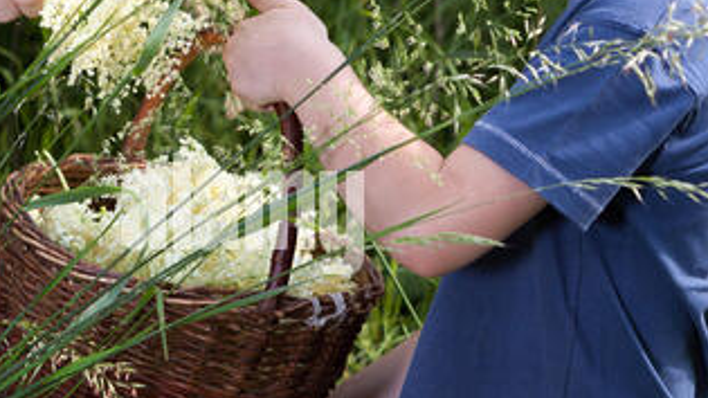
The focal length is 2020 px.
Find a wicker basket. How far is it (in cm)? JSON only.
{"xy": [180, 376], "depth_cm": 144.3}
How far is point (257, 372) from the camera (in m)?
1.450
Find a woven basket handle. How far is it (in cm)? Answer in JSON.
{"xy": [291, 156], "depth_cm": 137.3}
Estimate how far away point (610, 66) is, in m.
1.369
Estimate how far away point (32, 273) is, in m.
1.443
